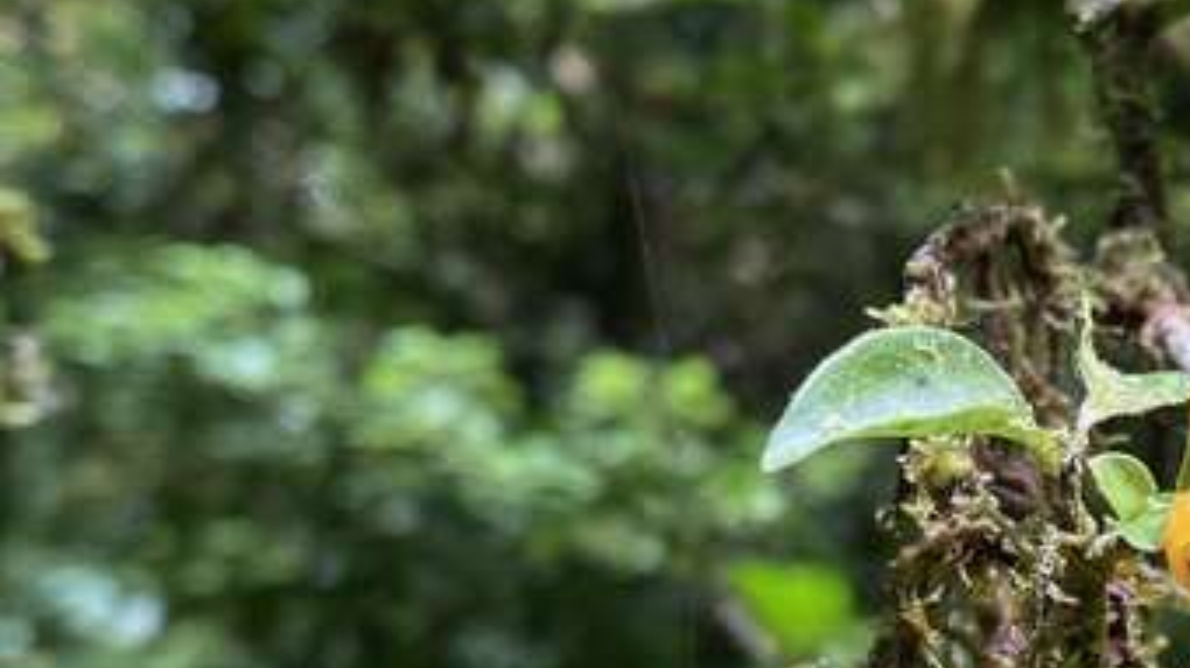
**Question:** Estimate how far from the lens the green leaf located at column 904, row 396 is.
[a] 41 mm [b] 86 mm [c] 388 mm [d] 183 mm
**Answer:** d

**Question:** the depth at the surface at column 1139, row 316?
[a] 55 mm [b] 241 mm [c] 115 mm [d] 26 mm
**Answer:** b

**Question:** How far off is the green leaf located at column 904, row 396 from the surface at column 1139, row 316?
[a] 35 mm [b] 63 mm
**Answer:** b

